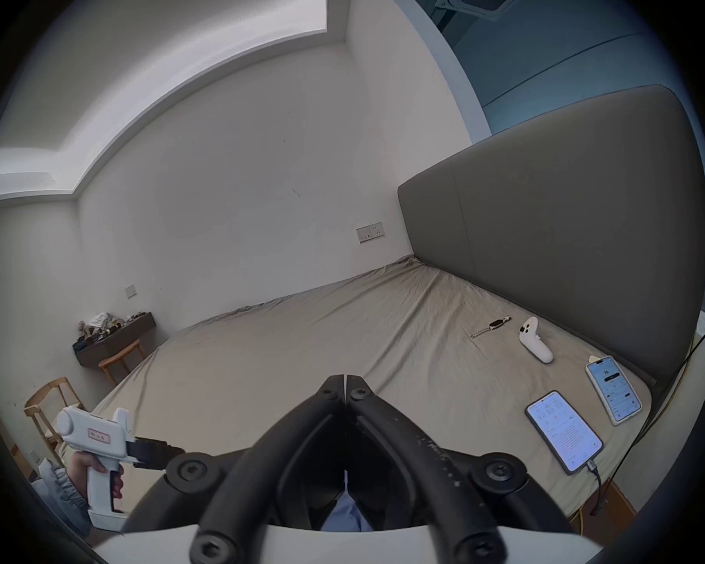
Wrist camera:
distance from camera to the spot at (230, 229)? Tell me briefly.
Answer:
Roughly 135 centimetres from the viewpoint.
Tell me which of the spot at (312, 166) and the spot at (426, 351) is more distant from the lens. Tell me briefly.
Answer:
The farther one is the spot at (312, 166).
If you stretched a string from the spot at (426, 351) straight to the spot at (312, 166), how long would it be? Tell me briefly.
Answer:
Roughly 128 centimetres in a straight line.
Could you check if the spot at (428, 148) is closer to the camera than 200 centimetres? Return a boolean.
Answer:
True
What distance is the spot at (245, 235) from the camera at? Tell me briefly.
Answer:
It's about 137 centimetres away.
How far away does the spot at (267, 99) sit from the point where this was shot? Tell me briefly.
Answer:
About 113 centimetres from the camera.
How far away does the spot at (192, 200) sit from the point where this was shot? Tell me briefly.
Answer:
I'd estimate 126 centimetres.
